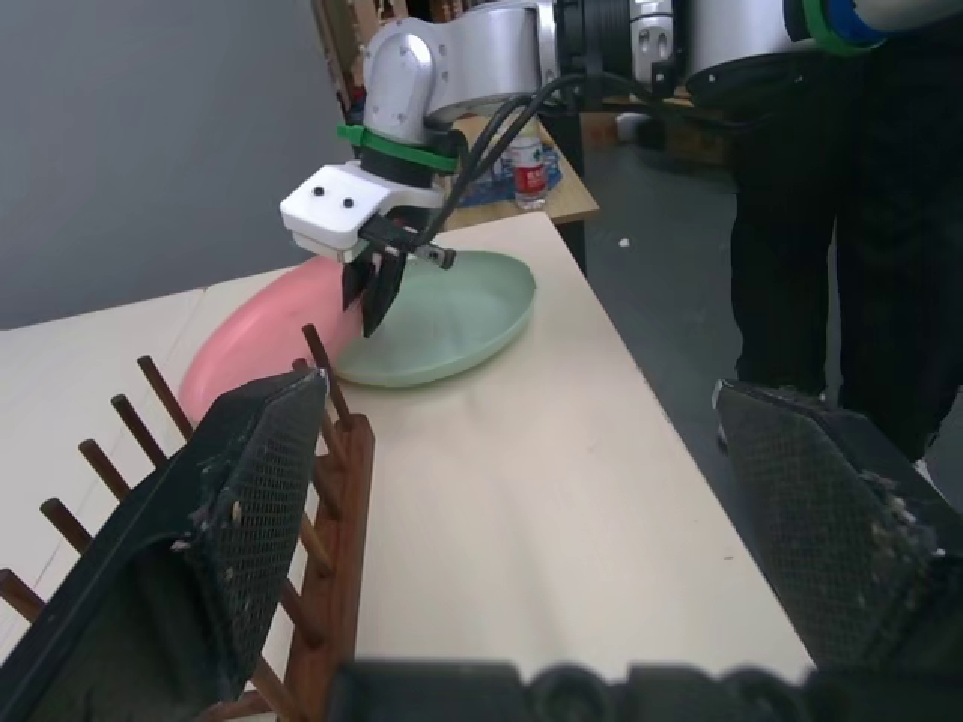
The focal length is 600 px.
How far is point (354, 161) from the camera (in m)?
0.352
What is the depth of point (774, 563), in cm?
8.5
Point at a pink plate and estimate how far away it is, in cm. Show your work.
Position in the image: (235, 360)
Opposite edges: (188, 369), (340, 302)
Size in the image = sqrt((340 - 188)**2 + (369 - 302)**2) = 166 px
Physical size ~ 10.1 cm
Distance from the camera = focal length * physical size / size in the image = 600 * 10.1 / 166 = 36.5 cm
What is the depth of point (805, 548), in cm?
7.7
